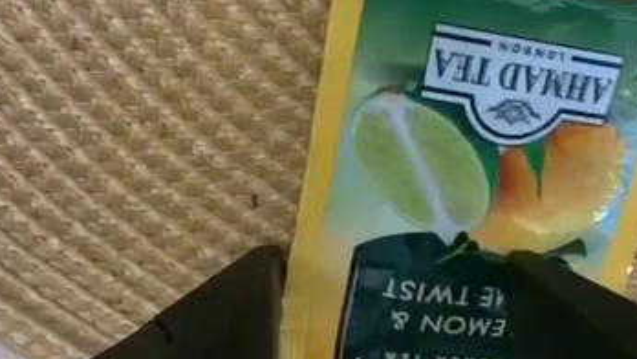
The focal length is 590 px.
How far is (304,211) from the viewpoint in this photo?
0.102m

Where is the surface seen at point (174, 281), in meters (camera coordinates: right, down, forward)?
(-0.025, 0.018, 0.106)

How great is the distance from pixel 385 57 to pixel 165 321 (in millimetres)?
51

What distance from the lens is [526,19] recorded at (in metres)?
0.094

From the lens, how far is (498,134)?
99mm

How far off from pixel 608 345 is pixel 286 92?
0.059m

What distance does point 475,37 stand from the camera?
0.308ft

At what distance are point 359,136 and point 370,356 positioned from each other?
4.2 centimetres

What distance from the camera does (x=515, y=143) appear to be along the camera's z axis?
0.100 metres

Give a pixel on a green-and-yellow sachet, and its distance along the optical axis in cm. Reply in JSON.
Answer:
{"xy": [487, 209], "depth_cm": 10.3}

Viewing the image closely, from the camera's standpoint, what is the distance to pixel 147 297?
10.6 centimetres

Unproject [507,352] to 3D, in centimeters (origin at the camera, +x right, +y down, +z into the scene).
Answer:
(3.6, 3.3, 11.2)

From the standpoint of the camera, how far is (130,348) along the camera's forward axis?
69mm

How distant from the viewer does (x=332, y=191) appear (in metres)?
0.101

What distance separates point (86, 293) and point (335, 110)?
0.054 metres
